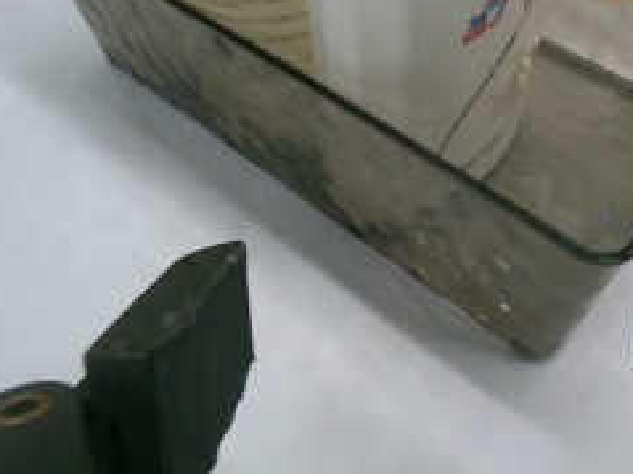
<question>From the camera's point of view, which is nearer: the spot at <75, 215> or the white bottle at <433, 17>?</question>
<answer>the white bottle at <433, 17></answer>
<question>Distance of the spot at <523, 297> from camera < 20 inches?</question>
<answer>yes</answer>
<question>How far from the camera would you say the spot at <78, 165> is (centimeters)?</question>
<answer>27.0 centimeters</answer>
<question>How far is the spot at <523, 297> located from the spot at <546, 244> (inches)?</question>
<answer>1.3 inches</answer>
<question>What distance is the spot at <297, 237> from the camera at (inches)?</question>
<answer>9.3 inches</answer>
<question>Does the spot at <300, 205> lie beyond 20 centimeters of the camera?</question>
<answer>yes</answer>
